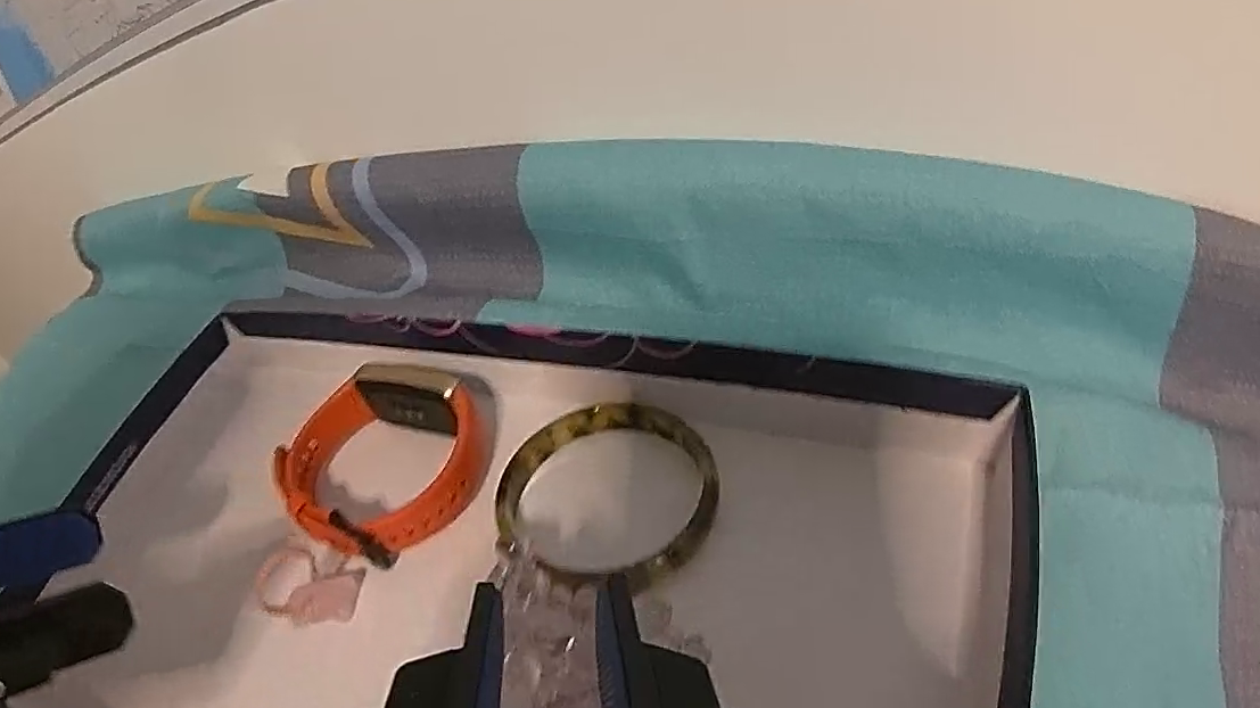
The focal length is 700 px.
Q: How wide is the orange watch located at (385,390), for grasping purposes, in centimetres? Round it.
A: Roughly 6 centimeters.
